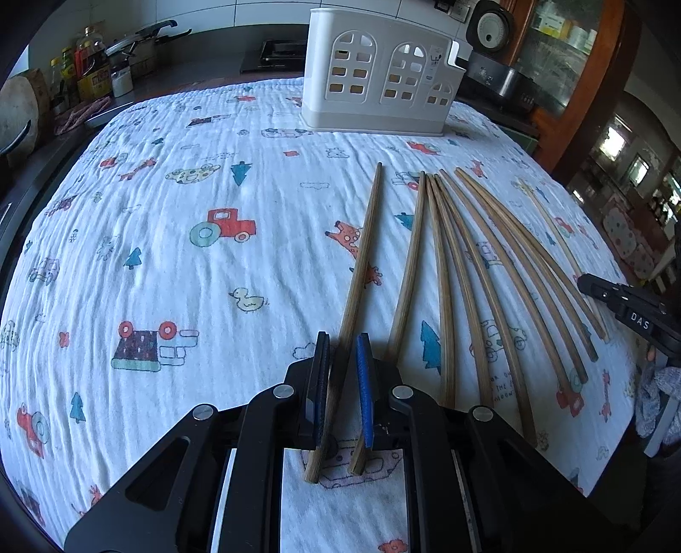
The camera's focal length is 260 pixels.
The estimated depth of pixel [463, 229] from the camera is 19 cm.
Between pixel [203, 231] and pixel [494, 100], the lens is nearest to pixel [203, 231].
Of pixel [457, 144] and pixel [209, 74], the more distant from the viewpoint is pixel [209, 74].
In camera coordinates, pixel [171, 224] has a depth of 15 cm.
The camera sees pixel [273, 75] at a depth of 41 cm.
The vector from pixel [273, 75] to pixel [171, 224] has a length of 45 cm.
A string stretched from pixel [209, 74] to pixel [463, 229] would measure 70 cm.
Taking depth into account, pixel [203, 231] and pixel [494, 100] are 112 cm apart.
